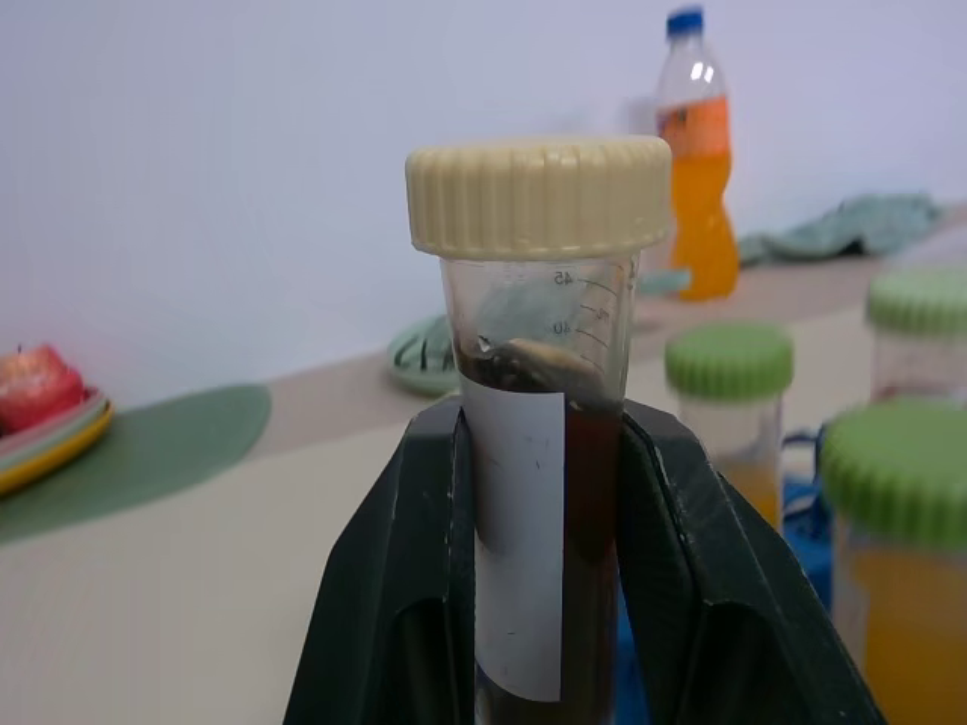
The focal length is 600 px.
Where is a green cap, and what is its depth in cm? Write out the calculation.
Position in the image: (722, 361)
Opposite edges: (665, 361), (792, 361)
Span in pixels = 792 - 665 = 127 px
True span ≈ 3.2 cm
Depth = focal length · true span / span in pixels = 600 · 3.2 / 127 = 15.1 cm
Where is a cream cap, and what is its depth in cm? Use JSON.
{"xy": [532, 200], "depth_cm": 6.3}
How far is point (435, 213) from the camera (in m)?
0.069
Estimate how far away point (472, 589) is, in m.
0.071
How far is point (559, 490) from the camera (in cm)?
7.8
